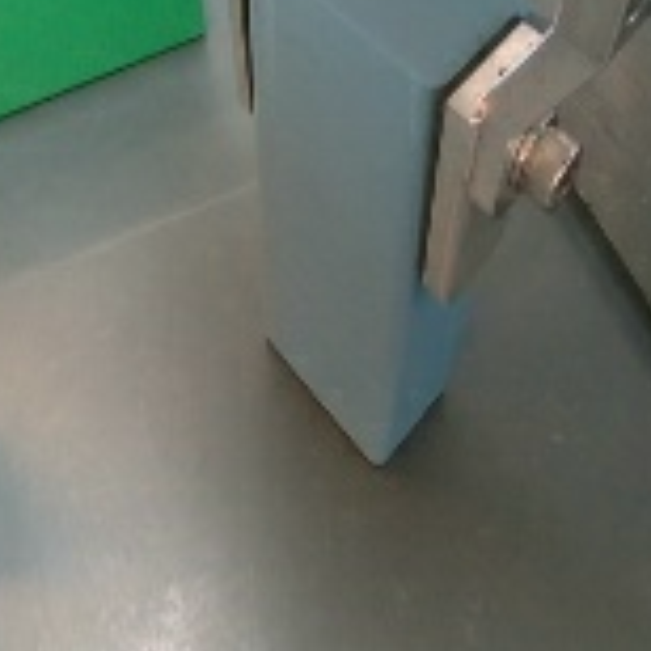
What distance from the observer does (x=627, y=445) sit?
194 millimetres

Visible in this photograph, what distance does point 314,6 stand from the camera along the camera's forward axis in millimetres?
116

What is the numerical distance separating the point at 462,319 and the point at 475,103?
0.07 meters

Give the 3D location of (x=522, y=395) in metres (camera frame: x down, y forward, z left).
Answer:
(0.016, 0.201, -0.060)

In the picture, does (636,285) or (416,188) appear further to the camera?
(636,285)

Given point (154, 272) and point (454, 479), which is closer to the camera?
point (454, 479)

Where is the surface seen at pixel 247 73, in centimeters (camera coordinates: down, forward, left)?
(-4.2, 14.4, 1.7)

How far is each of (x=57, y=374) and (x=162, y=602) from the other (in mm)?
64

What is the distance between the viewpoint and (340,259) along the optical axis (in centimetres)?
14.9

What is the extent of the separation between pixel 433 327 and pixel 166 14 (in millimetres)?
160

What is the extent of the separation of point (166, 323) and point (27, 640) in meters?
0.08

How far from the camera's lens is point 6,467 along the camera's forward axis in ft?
0.61

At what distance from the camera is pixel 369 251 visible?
0.14m

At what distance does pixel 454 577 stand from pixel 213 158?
0.14 meters

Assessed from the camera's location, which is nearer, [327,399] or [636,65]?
[327,399]

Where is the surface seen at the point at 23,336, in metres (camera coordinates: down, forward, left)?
(0.002, 0.205, 0.094)

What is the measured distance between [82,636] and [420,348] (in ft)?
0.33

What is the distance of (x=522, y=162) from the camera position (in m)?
0.11

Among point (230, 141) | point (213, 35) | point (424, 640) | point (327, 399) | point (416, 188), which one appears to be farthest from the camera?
point (213, 35)

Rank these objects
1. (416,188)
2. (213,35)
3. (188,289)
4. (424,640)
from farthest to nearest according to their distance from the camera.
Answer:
(213,35), (188,289), (424,640), (416,188)

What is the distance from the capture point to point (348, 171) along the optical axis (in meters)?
0.13

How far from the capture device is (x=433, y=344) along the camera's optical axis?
6.55 inches

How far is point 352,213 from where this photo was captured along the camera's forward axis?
0.451 feet
